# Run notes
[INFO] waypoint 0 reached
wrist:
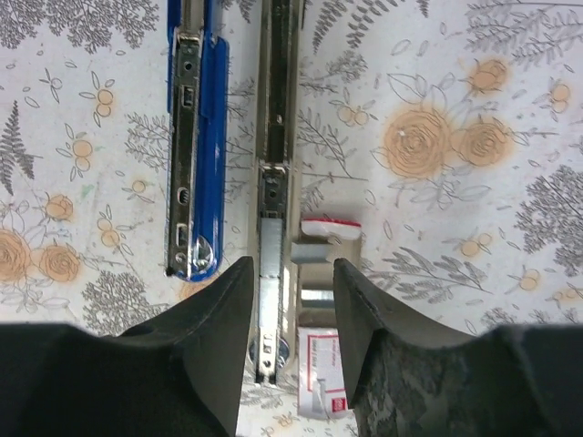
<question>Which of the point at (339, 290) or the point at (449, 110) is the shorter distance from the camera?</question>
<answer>The point at (339, 290).</answer>
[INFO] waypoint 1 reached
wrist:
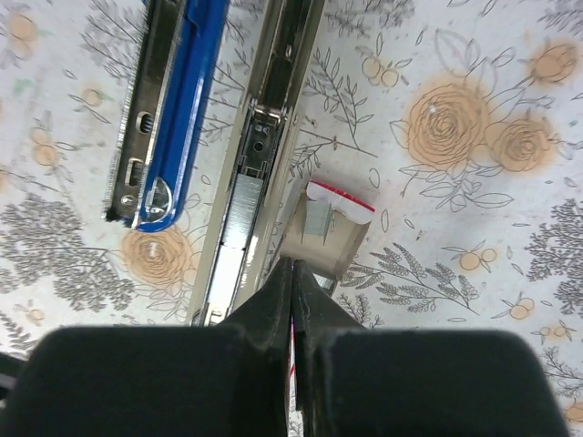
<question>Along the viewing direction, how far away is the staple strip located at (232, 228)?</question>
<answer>17.1 centimetres.</answer>
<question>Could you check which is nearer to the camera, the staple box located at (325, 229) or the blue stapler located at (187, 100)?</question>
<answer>The blue stapler.</answer>
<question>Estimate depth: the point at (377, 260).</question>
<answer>20.3 centimetres.</answer>
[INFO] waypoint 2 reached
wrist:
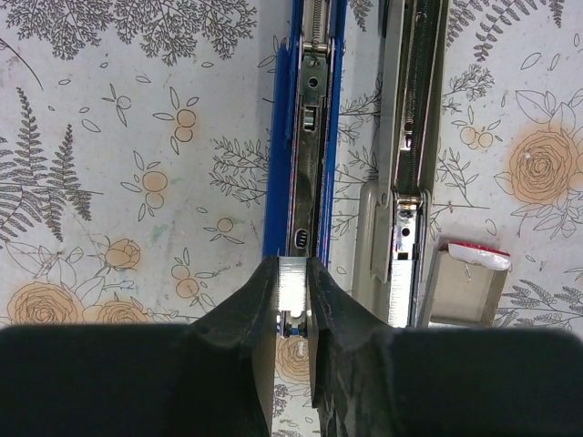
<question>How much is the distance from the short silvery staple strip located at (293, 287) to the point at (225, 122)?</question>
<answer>9.2 centimetres.</answer>
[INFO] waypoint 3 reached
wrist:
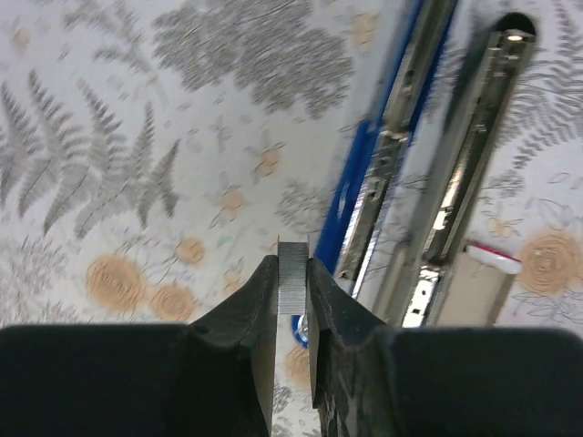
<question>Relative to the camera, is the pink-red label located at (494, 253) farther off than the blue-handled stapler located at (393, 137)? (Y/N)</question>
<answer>Y.</answer>
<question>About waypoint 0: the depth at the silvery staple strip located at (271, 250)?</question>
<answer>21.1 centimetres.</answer>
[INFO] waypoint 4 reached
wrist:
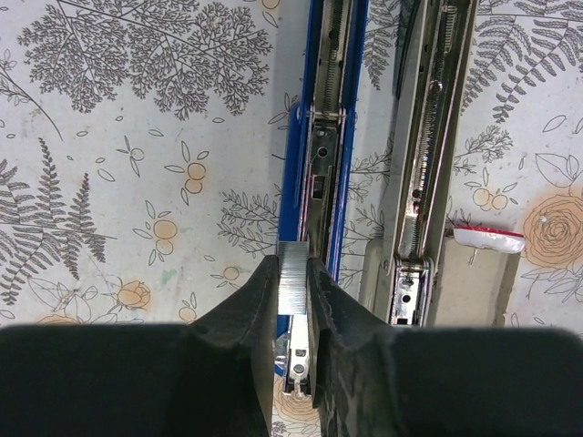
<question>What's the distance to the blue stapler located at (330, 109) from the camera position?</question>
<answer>15.2 centimetres.</answer>
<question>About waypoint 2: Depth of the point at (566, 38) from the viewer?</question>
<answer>18.6 centimetres.</answer>
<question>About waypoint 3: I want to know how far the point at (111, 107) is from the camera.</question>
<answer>21.7 centimetres.</answer>
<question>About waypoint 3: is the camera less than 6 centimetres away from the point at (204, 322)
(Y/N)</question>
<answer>N.</answer>
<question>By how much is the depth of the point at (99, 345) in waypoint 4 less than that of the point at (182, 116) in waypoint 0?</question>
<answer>16.3 centimetres.</answer>
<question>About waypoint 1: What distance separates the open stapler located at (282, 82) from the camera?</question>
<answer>15.2 centimetres.</answer>
